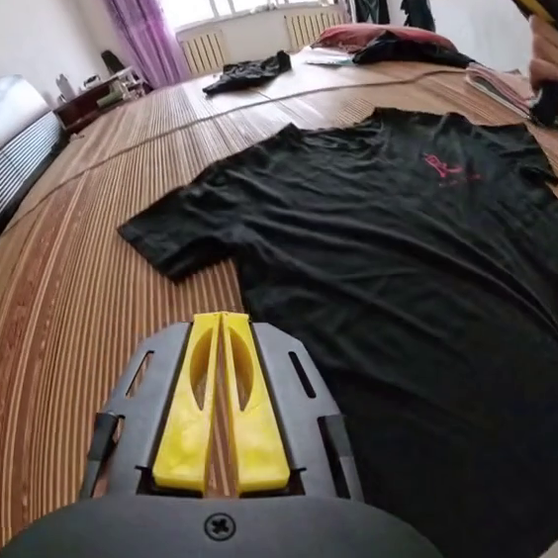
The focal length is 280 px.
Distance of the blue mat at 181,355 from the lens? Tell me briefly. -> This photo doesn't show any blue mat.
how far away is the striped bed mat at 65,306 from the camera in this shot
Tell me briefly. -> Roughly 45.3 cm.
what is distance of the spot at pixel 53,178 to the camera
Tell me briefly. -> It's 106.8 cm away.
How far is the spot at pixel 409,228 located from the spot at pixel 372,380? Tell me briefly. -> I'd say 27.0 cm.
